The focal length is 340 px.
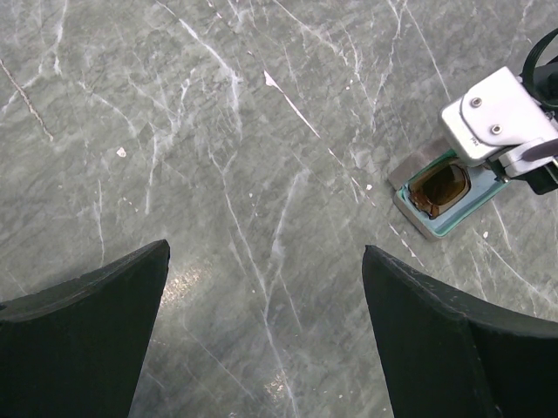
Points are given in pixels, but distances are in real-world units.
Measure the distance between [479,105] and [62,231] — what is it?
1.141ft

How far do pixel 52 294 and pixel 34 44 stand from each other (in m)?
0.382

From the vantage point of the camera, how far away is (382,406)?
318mm

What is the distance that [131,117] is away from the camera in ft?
1.144

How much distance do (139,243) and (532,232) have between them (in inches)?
16.81

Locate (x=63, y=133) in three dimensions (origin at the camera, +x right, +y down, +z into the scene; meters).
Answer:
(-0.213, -0.077, 0.335)

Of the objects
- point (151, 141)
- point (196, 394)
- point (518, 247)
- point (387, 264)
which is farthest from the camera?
point (518, 247)

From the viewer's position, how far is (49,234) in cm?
31.1

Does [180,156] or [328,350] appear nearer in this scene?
[328,350]

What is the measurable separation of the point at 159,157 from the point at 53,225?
11.5 centimetres

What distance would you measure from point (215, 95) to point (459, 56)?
1.032 feet

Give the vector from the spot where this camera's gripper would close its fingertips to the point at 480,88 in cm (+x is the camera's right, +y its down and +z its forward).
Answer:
(12.7, -9.1, 5.3)

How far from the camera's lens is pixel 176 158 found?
34.6 cm

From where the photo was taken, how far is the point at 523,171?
0.193m

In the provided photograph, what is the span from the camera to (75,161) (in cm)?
33.0

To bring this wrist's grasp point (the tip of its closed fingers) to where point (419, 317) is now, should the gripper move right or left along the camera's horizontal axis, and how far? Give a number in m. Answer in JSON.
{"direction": "right", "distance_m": 0.043}

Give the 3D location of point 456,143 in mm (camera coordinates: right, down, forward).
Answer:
(112, -43, 212)

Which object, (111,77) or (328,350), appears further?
(111,77)

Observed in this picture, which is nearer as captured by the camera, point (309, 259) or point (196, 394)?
point (196, 394)

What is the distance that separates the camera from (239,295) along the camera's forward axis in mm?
323

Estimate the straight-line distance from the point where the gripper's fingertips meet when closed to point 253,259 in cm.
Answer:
18.6

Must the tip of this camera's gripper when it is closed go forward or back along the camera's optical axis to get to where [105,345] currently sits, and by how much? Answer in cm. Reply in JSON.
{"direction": "back", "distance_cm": 5.3}

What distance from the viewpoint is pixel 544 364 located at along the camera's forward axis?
1.97 inches

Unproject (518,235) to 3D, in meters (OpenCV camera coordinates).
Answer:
(0.272, 0.028, 0.382)

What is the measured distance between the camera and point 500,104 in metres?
0.197

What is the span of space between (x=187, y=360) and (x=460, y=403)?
0.904 feet

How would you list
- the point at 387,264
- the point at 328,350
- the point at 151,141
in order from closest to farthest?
the point at 387,264 < the point at 328,350 < the point at 151,141
